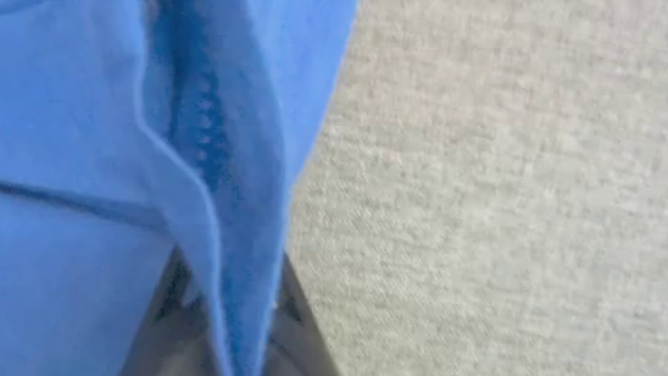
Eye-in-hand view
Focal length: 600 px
Q: From this vantage point, how far off is the point at (390, 167)?
A: 13.3 centimeters or so.
Q: Tell me how far it is between the point at (530, 116) and the point at (372, 329).
A: The distance is about 5.6 centimeters.
Q: Between the point at (316, 236) and the point at (390, 167), how far is it?
A: Somewhere around 2.1 centimeters.
Q: Work out how far the point at (380, 103) is from the point at (621, 97).
A: I'd say 5.0 centimeters.
Q: please estimate depth for the point at (621, 97)
A: Around 14.0 centimeters.
